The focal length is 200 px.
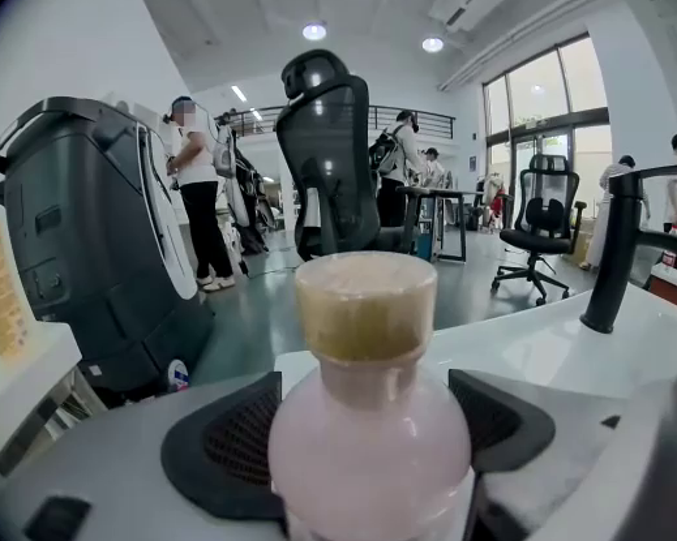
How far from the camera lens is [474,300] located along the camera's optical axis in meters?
1.172

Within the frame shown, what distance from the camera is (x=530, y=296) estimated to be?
1.079 meters

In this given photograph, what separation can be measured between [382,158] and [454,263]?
1.332m

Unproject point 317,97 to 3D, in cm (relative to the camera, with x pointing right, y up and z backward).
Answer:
(-9.3, 61.5, -57.9)

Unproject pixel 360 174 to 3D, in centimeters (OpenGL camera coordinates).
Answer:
(7.3, 34.7, -66.6)

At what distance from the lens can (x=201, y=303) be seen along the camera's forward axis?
0.973 metres

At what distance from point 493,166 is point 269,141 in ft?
20.011

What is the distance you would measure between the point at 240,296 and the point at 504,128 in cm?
642.9

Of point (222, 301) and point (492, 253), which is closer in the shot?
point (222, 301)

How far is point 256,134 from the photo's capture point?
481.7 centimetres

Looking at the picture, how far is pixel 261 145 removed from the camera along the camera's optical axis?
4822mm

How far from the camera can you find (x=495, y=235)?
11.466 feet

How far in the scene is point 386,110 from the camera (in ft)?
15.639

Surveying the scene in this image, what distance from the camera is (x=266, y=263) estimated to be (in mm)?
2430

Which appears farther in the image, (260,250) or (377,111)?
(377,111)

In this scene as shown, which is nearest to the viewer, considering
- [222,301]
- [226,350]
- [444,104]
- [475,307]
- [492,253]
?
[226,350]

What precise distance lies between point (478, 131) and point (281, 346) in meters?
6.539

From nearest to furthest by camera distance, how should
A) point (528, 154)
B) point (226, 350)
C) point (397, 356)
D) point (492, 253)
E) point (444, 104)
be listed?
point (397, 356) < point (226, 350) < point (492, 253) < point (528, 154) < point (444, 104)

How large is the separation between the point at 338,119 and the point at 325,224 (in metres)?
0.386

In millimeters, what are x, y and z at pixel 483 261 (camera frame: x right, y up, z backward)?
(1671, 119, -1923)

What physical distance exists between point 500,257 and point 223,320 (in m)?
2.939

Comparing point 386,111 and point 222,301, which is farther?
point 386,111

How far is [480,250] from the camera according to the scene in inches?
93.31
